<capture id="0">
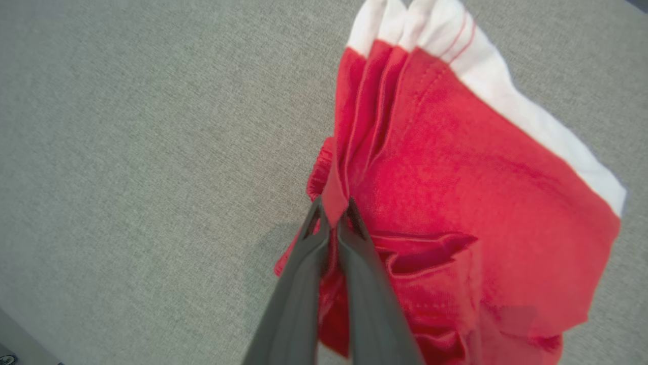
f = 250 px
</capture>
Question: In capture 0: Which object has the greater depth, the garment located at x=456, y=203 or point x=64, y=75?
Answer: point x=64, y=75

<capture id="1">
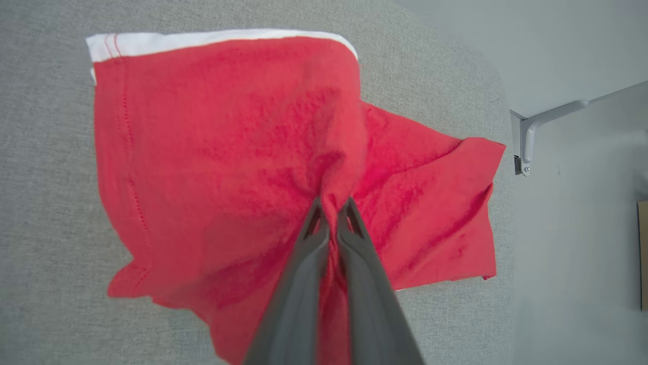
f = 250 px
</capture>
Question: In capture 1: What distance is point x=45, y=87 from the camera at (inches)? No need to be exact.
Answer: roughly 6 in

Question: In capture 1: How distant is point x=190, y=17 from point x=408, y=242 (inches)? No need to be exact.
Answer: roughly 10 in

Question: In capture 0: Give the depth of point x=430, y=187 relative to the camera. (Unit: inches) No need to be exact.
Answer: roughly 6 in

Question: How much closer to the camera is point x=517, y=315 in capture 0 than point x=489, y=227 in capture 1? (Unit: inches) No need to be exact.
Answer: 4 in

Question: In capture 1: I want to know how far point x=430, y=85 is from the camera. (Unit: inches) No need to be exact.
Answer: roughly 12 in

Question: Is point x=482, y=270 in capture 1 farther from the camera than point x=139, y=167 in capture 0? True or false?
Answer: true

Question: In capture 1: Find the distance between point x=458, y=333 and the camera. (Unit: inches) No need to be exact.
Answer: roughly 10 in

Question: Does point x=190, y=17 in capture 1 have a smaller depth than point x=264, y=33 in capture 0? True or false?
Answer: false

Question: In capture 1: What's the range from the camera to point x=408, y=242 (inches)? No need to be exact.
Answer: roughly 8 in

